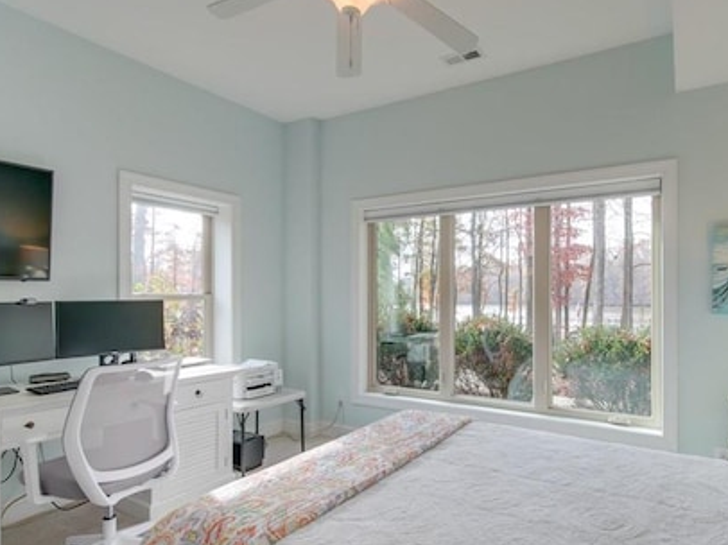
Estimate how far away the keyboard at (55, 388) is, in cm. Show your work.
Edge pixels: (26, 391), (79, 384)
Real span ≈ 26.9 cm
Span in the image = sqrt((79 - 26)^2 + (391 - 384)^2) = 53 px
Focal length ≈ 470 px
Distance = focal length * real span / span in the image = 470 * 26.9 / 53 = 238.5 cm
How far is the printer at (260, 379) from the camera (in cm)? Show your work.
Edge pixels: (234, 379), (282, 379)
Real span ≈ 35.2 cm
Span in the image = 282 - 234 = 48 px
Distance = focal length * real span / span in the image = 470 * 35.2 / 48 = 344.7 cm
